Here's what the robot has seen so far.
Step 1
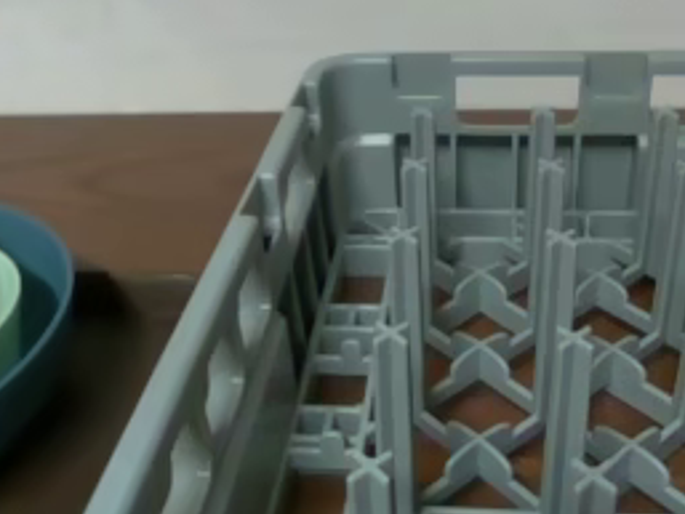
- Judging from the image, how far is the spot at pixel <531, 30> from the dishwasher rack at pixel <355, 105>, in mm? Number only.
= 191
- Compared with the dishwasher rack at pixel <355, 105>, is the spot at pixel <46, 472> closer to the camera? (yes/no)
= Yes
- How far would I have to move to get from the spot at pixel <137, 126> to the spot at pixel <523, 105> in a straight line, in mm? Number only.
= 271
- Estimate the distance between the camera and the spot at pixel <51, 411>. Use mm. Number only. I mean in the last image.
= 369
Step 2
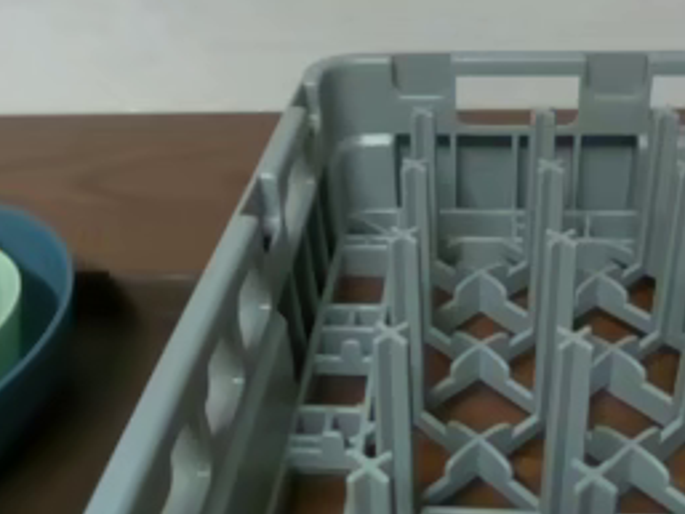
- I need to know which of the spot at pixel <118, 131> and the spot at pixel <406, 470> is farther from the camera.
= spot at pixel <118, 131>
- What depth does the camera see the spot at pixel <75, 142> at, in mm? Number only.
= 604
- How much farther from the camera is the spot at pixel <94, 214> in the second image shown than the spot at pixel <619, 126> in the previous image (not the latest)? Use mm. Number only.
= 120
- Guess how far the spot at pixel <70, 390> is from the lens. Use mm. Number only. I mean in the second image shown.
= 380
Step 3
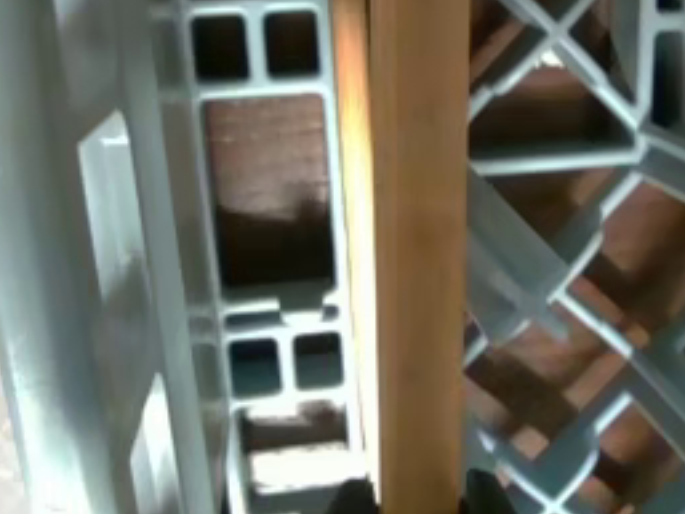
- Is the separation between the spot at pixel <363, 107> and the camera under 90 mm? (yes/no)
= No
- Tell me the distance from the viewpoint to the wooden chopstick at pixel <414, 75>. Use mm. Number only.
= 74
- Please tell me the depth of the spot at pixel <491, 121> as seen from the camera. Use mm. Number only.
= 182
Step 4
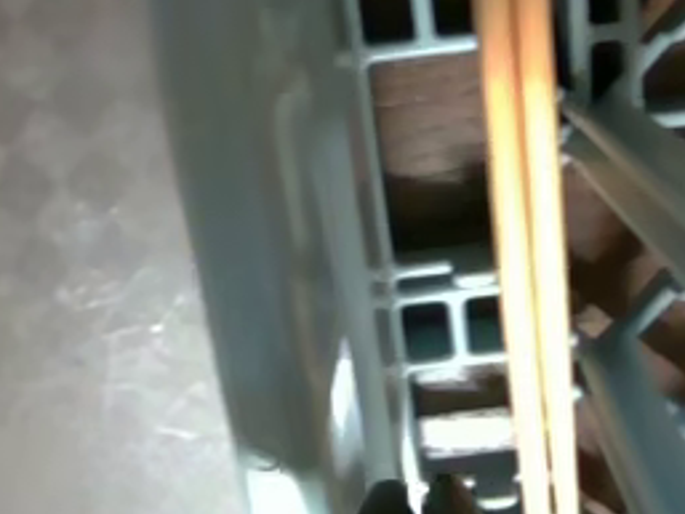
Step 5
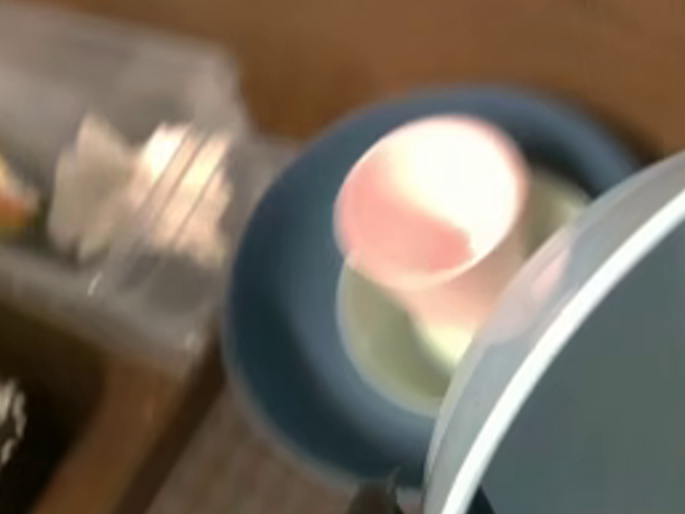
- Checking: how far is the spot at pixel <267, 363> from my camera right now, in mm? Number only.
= 417
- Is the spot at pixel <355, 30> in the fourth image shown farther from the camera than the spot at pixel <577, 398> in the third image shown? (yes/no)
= No
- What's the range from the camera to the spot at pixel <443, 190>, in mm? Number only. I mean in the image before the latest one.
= 187
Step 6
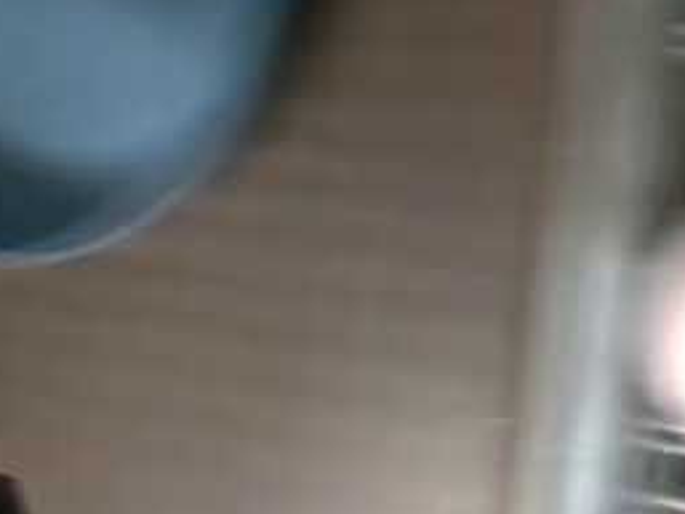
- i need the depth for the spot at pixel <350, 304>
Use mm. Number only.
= 297
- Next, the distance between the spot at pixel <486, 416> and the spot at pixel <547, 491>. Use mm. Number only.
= 30
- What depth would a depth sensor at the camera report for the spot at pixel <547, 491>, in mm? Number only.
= 271
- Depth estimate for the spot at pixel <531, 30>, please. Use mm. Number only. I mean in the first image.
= 559
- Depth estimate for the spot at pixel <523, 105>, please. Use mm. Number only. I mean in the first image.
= 588
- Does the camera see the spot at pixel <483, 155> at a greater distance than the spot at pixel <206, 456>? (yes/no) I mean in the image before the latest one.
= No
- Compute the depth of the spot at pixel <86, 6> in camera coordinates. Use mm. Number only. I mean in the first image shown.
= 600
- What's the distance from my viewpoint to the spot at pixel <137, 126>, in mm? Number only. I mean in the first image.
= 618
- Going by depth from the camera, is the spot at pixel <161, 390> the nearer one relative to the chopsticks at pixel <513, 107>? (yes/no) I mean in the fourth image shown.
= No
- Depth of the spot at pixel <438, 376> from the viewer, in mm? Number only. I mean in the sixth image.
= 285
